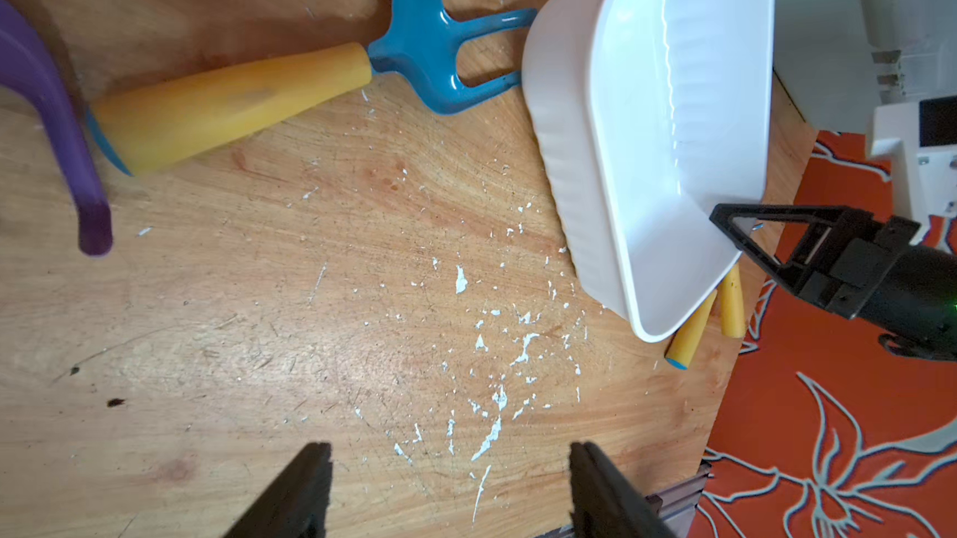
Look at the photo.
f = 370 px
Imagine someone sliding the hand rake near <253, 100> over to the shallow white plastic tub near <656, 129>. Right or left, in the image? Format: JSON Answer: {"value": "right"}
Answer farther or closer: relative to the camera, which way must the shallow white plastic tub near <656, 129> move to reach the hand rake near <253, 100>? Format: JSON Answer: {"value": "closer"}
